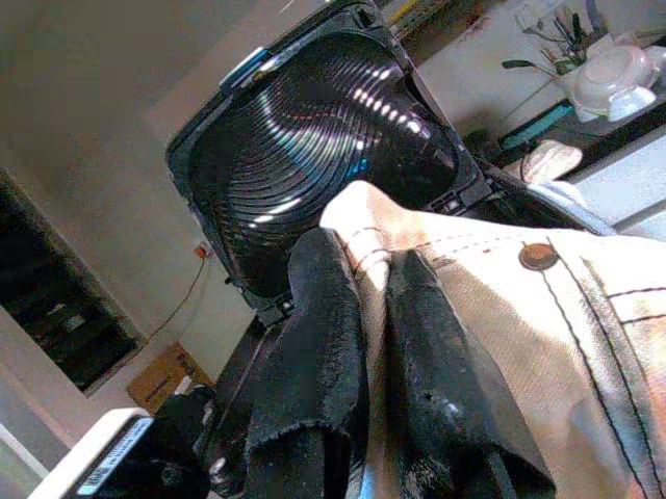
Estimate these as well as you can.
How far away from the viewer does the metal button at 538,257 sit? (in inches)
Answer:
approx. 3.7 in
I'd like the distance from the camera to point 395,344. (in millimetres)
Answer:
approx. 69 mm
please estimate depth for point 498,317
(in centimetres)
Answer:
approx. 9.1 cm
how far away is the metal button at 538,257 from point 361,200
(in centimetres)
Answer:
approx. 4.3 cm
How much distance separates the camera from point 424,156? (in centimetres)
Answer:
approx. 59.6 cm
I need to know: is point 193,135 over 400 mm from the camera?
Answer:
yes
